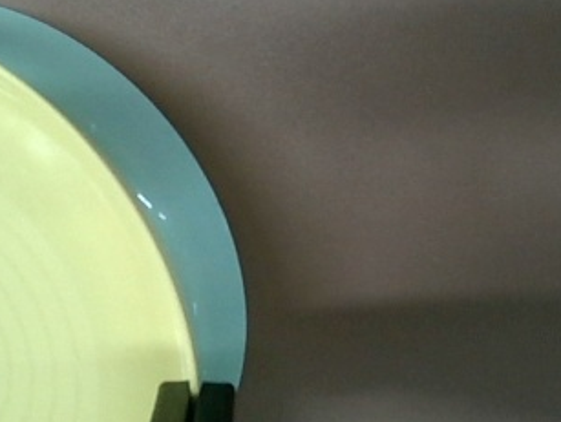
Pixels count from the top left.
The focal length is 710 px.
point <335, 302> depth: 19.0 cm.
point <125, 404> distance from viewpoint: 18.4 cm.
point <525, 369> camera range: 18.4 cm.
point-to-point distance point <549, 200>–point <324, 61>: 6.2 cm.
viewer distance to point <121, 178>: 16.1 cm.
point <324, 61> depth estimate: 16.8 cm.
estimated depth of point <70, 41>: 18.1 cm.
